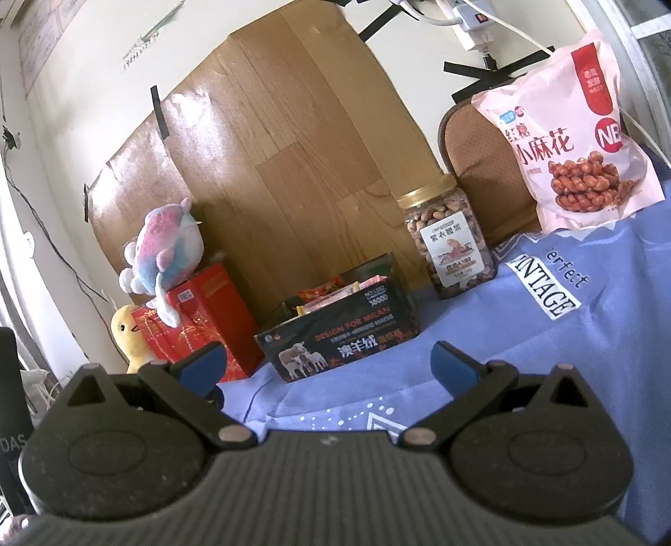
Q1. What's the distance from my viewpoint to the gold lid at [427, 192]? Reply in plain English.
A1. From the lens, the gold lid at [427, 192] is about 38.0 centimetres away.

Q2. Of the spot at [366, 418] and the spot at [355, 153], which one is farther from the camera? Reply in plain English.
A2. In this photo, of the spot at [355, 153] and the spot at [366, 418], the more distant one is the spot at [355, 153].

Q3. In this photo, does the spot at [477, 478] lie less than 2 centimetres from the point the shot was taken from?
A3. No

Q4. How far away does the spot at [276, 362] sit from the point where this was shot? Reply in plain English.
A4. Looking through the camera, the spot at [276, 362] is about 40.7 centimetres away.

Q5. The spot at [372, 263] is how far from the camera? Reply in plain English.
A5. From the look of it, the spot at [372, 263] is 46.7 centimetres from the camera.

Q6. how far away is the spot at [130, 73] from the camera in this shot
Reply in plain English.
A6. From where the picture was taken, the spot at [130, 73] is about 48.4 centimetres away.

Q7. Let me know the depth of the spot at [203, 283]. Reply in plain English.
A7. From the look of it, the spot at [203, 283] is 49.1 centimetres from the camera.

